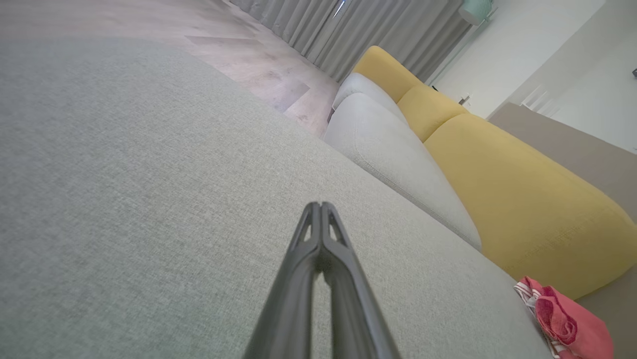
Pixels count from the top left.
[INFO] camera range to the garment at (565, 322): 382 millimetres.
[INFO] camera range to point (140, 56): 295 millimetres.
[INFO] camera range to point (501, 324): 322 millimetres.
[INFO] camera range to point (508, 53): 1902 millimetres.
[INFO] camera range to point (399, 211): 390 millimetres.
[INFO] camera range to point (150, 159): 187 millimetres.
